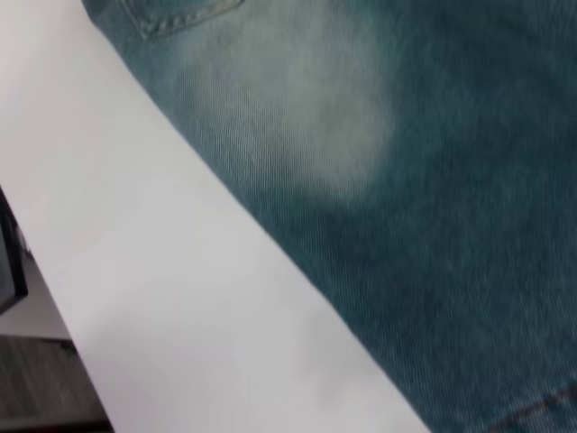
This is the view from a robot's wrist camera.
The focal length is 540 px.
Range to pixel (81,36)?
~0.368 metres.
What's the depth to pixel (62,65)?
~0.371 metres.
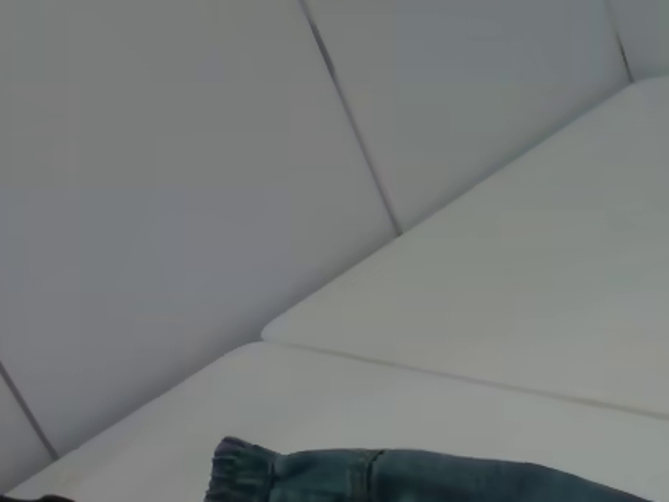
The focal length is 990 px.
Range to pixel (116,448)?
~0.782 metres.
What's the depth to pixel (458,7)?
~1.001 metres.
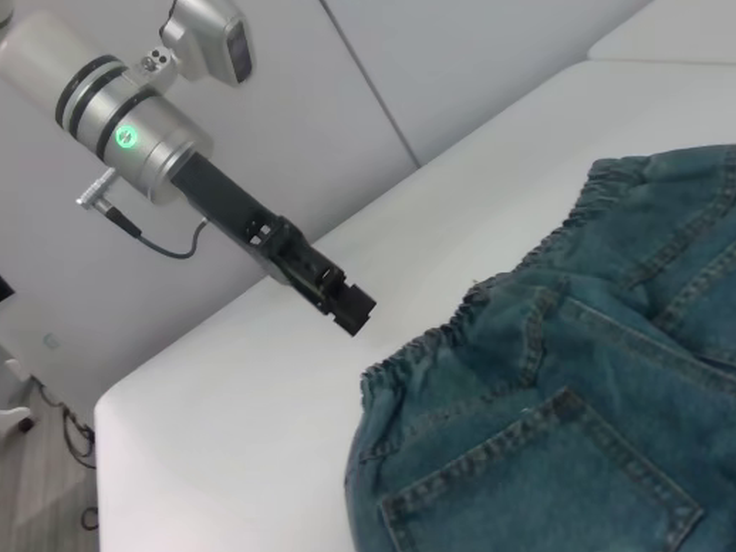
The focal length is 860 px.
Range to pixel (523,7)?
~0.859 metres.
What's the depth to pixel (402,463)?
~0.456 metres.
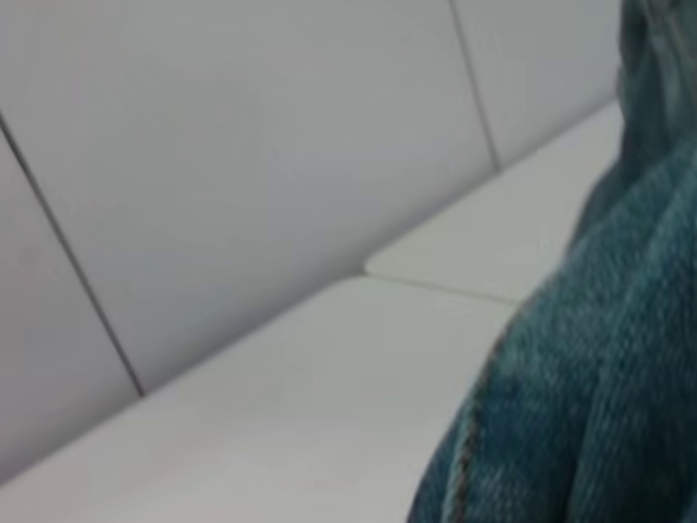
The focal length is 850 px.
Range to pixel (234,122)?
~0.620 metres.
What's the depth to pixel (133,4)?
~0.563 metres.
